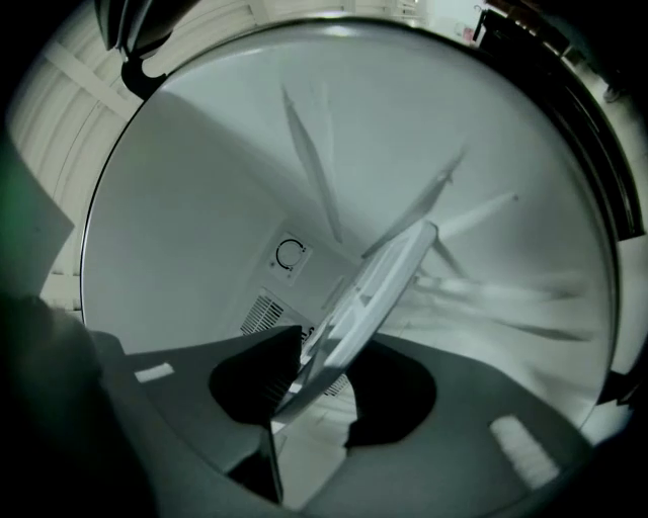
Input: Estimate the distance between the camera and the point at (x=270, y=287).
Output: 230 millimeters
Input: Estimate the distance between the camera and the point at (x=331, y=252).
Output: 221 millimeters
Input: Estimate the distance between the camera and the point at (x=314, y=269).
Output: 223 millimeters
